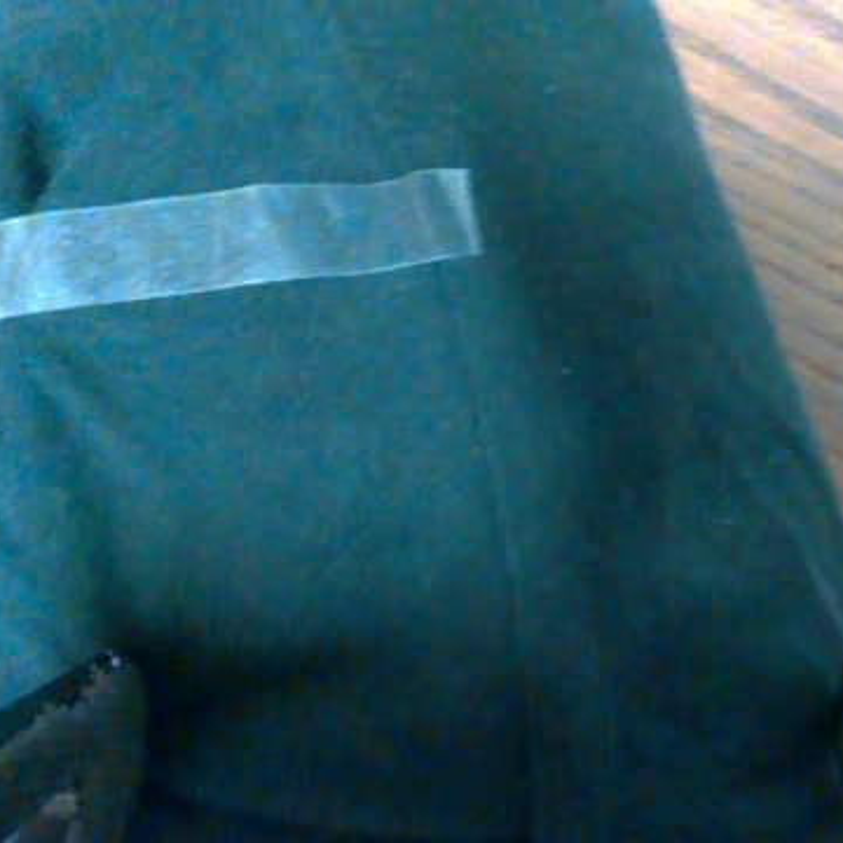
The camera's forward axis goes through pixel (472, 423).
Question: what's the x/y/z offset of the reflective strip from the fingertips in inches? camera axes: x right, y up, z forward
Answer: -1.2, 2.5, 1.0

